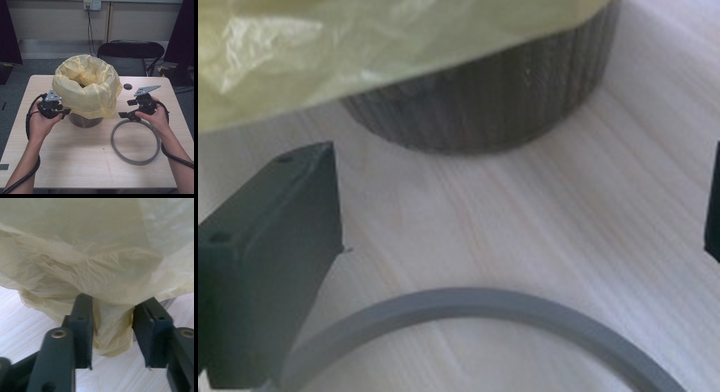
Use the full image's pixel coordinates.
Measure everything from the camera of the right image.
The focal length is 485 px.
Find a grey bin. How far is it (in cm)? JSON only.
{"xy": [498, 99], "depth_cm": 22.1}
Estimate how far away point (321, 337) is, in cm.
19.6
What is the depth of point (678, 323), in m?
0.196
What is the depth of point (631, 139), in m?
0.247
